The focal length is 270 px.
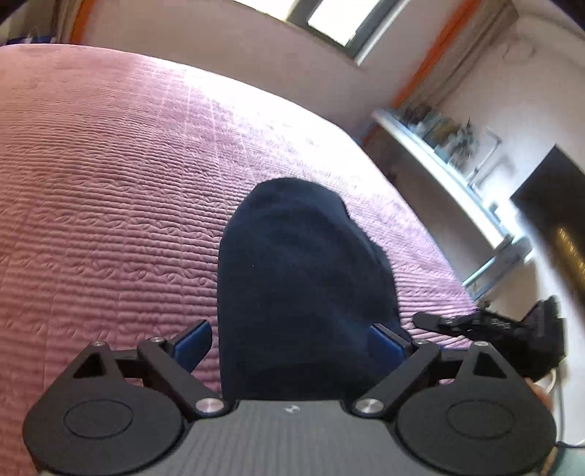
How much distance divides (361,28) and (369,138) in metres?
0.990

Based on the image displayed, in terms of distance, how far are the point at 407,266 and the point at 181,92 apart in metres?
0.748

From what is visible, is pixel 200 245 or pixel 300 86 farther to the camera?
pixel 300 86

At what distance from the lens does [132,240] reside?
26.3 centimetres

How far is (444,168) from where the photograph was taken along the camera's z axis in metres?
1.389

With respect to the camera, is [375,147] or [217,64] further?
[375,147]

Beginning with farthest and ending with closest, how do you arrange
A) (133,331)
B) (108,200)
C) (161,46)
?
(161,46), (108,200), (133,331)

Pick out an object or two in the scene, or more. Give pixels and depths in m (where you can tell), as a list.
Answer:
- pink quilted bed (109, 183): 0.294 m
- white shelf (439, 164): 1.420 m
- dark screen (548, 205)
- dark navy garment (299, 278)

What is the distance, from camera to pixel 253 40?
4.389ft

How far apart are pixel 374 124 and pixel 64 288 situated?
240.7 centimetres

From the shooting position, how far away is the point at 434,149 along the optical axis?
1764mm

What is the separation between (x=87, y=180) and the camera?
0.275 metres

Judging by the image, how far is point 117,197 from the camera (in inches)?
11.31

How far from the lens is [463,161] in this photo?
1.800 m

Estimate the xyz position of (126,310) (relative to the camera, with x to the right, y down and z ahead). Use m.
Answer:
(-0.151, 0.045, 0.211)

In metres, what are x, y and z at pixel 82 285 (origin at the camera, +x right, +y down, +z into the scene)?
(-0.198, 0.023, 0.199)

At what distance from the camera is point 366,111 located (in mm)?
1969

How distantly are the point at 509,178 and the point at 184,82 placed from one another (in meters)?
2.046
